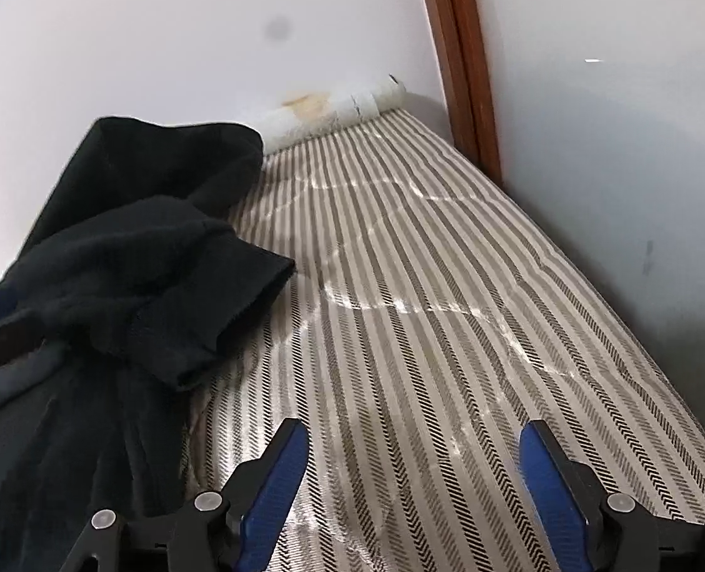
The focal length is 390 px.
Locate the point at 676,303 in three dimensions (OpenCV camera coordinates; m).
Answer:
(0.252, 0.008, 0.227)

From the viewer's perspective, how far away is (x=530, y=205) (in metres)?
0.443

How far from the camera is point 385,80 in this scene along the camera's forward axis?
0.465m

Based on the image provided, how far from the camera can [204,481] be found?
5.91 inches

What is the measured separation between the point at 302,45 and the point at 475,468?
1.641 ft

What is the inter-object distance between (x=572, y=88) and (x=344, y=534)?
1.239 feet

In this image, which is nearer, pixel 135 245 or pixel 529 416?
pixel 529 416

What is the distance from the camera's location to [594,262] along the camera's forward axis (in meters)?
0.338

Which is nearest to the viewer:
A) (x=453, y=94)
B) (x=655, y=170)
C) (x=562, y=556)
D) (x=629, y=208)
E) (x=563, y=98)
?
(x=562, y=556)

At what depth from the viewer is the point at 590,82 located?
9.94 inches

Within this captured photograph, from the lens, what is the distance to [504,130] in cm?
44.9

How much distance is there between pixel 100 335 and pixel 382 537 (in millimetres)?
175

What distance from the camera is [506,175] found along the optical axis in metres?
0.485

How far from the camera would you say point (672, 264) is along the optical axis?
0.735 ft

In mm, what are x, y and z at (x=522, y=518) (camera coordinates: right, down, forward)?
(54, 77, 103)

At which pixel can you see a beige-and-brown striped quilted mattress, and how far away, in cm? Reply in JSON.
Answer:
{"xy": [438, 307], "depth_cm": 18.8}

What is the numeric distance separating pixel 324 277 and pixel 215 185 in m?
0.168

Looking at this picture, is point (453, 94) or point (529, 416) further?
point (453, 94)
